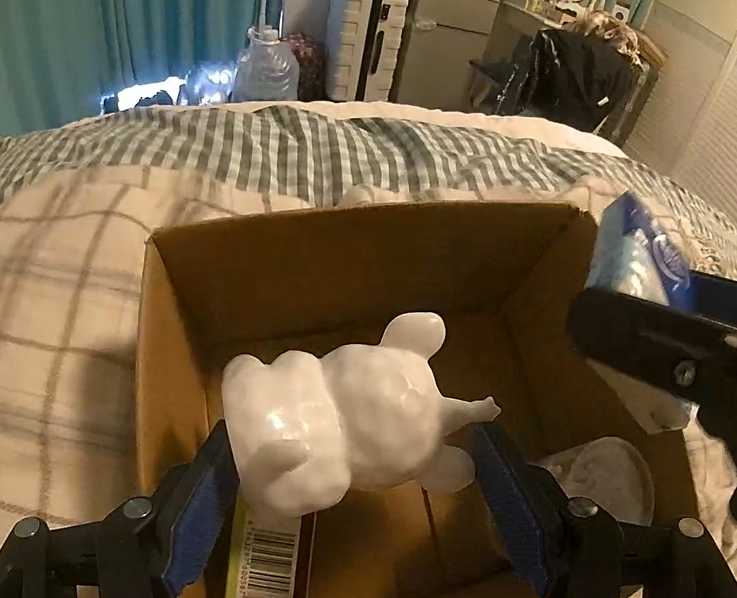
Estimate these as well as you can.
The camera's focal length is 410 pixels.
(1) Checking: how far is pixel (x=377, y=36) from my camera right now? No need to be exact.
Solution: 142 cm
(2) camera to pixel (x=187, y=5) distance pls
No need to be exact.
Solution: 139 cm
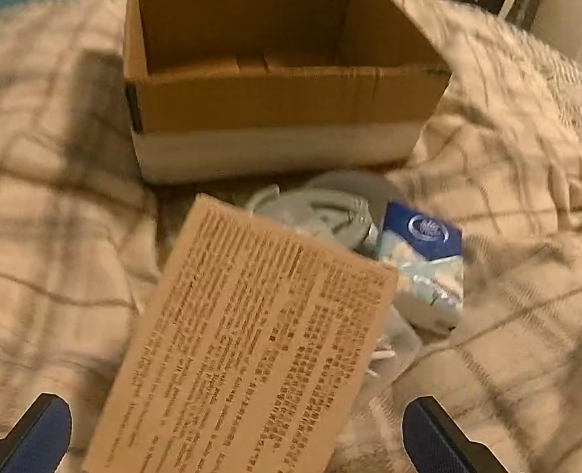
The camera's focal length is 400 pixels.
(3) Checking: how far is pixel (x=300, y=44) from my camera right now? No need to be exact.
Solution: 39 cm
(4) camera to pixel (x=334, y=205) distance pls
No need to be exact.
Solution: 25 cm
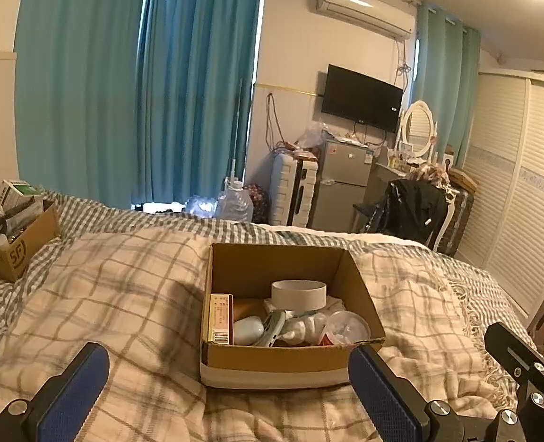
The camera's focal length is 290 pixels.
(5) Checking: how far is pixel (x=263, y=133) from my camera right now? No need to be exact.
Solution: 213 cm
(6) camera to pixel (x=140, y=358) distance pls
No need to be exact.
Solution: 29 cm
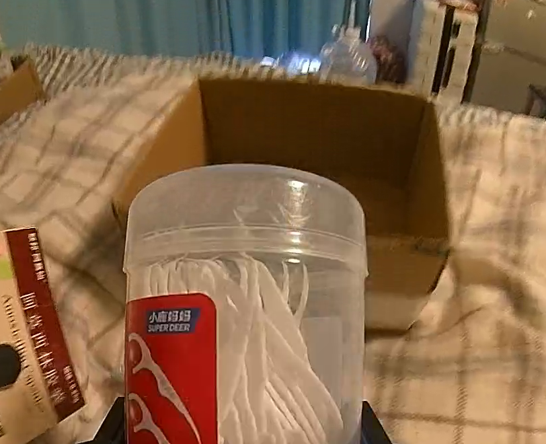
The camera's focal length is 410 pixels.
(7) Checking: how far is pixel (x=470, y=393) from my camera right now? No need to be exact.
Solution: 24 cm
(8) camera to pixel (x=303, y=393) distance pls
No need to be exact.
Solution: 8 cm
